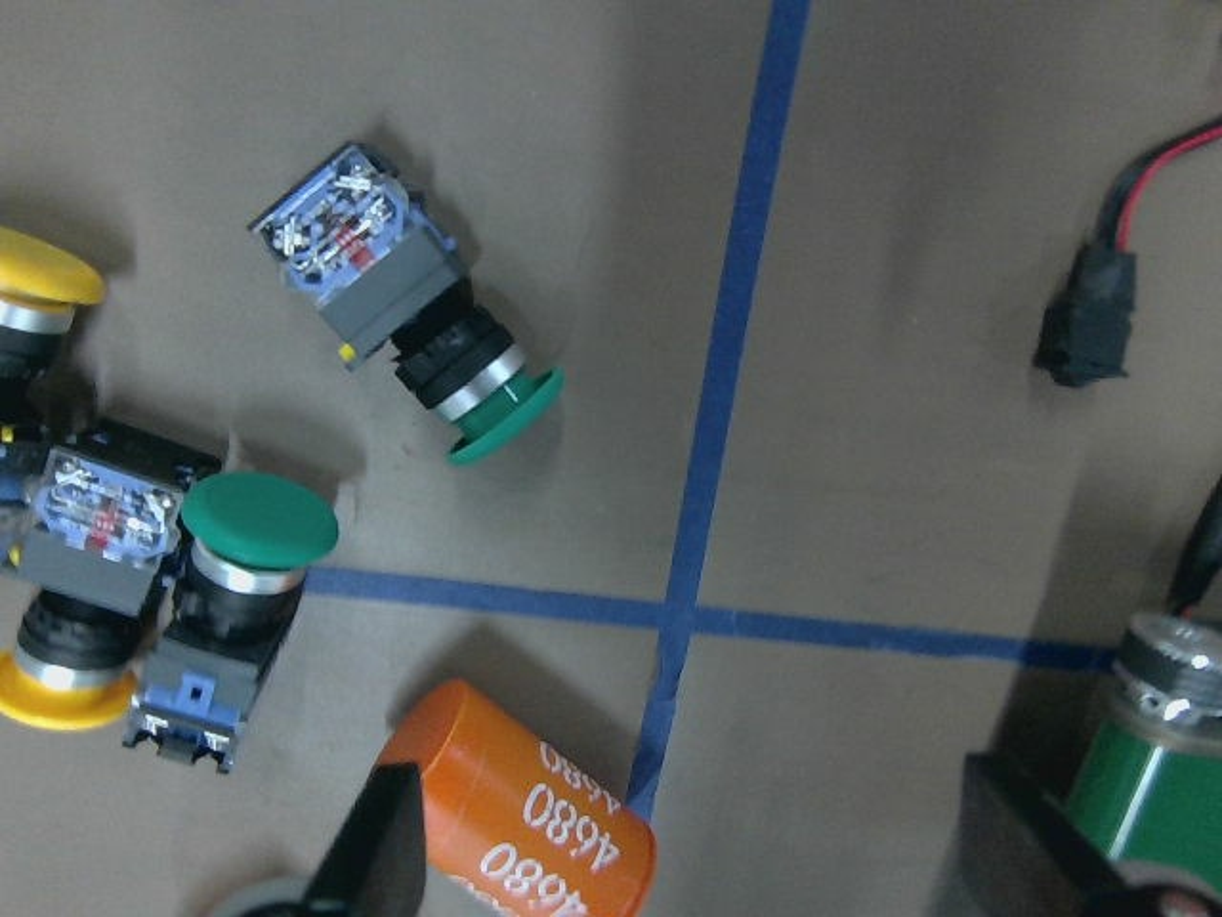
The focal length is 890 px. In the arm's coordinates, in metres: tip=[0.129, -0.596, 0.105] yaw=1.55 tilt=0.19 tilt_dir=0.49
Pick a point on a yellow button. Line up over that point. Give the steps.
Yellow button: pixel (35, 268)
Spot straight below the gripper: (622, 546)
Gap right in the image ≈ -0.139 m
Gap up in the image ≈ 0.089 m
Image right, in the arm's axes = (cos(yaw), sin(yaw)) = (cos(1.55), sin(1.55)) = (0.021, 1.000)
Image up, in the arm's axes = (-sin(yaw), cos(yaw)) = (-1.000, 0.021)
Move = gap right × image right + gap up × image up = -0.139 × (0.021, 1.000) + 0.089 × (-1.000, 0.021) = (-0.092, -0.137) m
Target = tip + move = (0.129, -0.596) + (-0.092, -0.137) = (0.037, -0.733) m
Distance to move = √((-0.092)² + (-0.137)²) = 0.165 m
Lined up before the move (within 0.02 m)? 0.165 ≥ 0.02, so no
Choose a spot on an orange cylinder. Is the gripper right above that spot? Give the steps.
Orange cylinder: pixel (520, 826)
Spot straight below the gripper: (622, 546)
Gap right in the image ≈ -0.034 m
Gap up in the image ≈ -0.071 m
Image right, in the arm's axes = (cos(yaw), sin(yaw)) = (cos(1.55), sin(1.55)) = (0.021, 1.000)
Image up, in the arm's axes = (-sin(yaw), cos(yaw)) = (-1.000, 0.021)
Move = gap right × image right + gap up × image up = -0.034 × (0.021, 1.000) + (-0.071) × (-1.000, 0.021) = (0.070, -0.035) m
Target = tip + move = (0.129, -0.596) + (0.070, -0.035) = (0.199, -0.631) m
Distance to move = √(0.070² + (-0.035)²) = 0.078 m
Lined up (within 0.02 m)? 0.078 ≥ 0.02, so no
